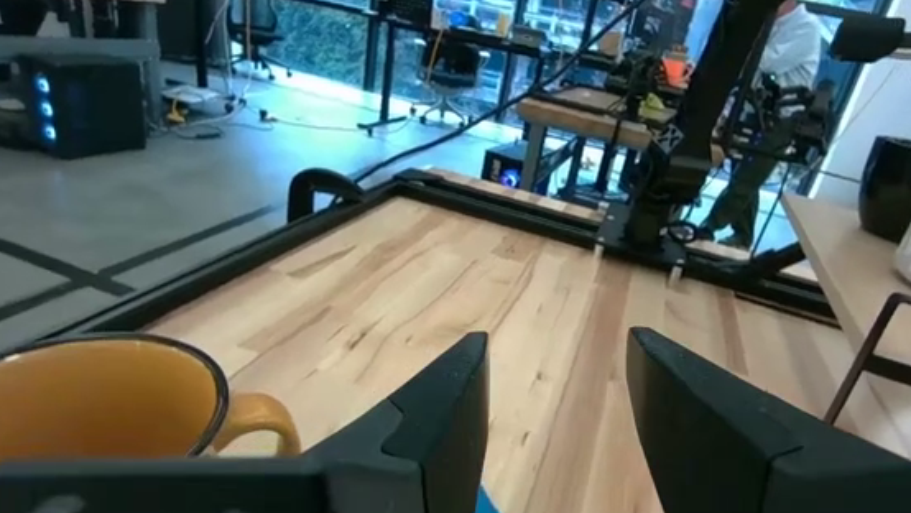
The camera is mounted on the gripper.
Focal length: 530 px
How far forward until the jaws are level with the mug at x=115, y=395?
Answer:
About 12.5 centimeters, forward only.
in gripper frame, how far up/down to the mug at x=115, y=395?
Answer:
Move 9.6 centimeters down.
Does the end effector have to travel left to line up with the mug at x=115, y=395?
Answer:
yes
